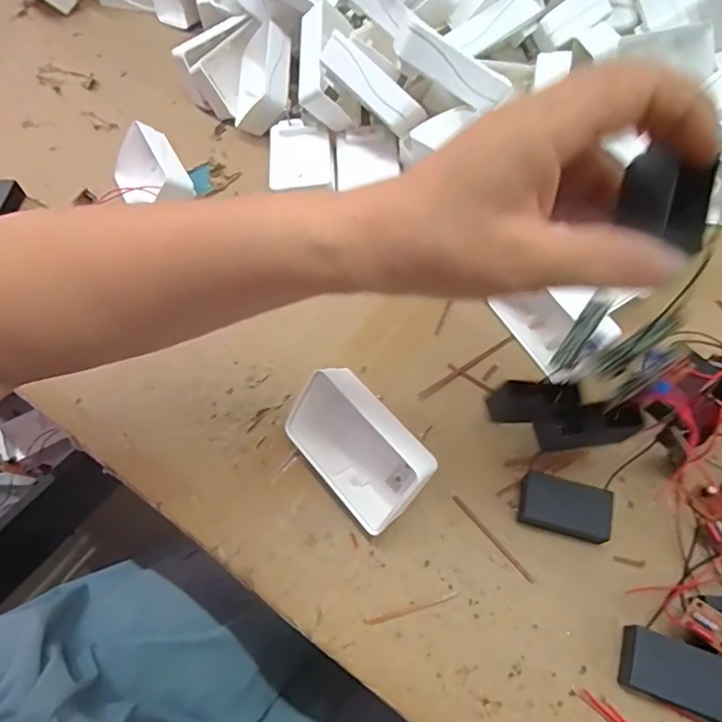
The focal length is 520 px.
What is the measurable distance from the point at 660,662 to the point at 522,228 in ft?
0.757

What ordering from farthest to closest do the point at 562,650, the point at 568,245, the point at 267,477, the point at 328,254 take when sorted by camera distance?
1. the point at 267,477
2. the point at 562,650
3. the point at 328,254
4. the point at 568,245

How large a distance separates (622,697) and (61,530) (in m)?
0.585

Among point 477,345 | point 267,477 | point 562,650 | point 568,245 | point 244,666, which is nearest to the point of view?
point 568,245

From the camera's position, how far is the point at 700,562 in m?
0.291

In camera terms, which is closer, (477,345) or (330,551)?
(330,551)

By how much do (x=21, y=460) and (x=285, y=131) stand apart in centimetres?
43.3

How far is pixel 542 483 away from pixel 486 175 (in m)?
0.200

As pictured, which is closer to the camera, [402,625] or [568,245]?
[568,245]

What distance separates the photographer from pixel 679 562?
293 millimetres

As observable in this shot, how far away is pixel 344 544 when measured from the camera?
303 millimetres

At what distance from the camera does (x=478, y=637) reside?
277 mm

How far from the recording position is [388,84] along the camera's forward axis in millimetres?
398

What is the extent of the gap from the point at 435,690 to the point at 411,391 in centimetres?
17.3

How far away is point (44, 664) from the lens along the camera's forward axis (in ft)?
1.187

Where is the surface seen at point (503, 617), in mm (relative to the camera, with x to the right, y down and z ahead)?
(78, 140, 282)

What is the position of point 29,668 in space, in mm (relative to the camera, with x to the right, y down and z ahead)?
(-228, 212, 358)

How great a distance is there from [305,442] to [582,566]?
0.576 feet

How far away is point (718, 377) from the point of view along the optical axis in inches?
13.58

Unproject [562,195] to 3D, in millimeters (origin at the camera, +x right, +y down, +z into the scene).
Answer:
(82, -68, 213)

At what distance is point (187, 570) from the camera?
0.476m

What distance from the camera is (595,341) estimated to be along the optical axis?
270 millimetres

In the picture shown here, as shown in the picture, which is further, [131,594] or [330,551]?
[131,594]
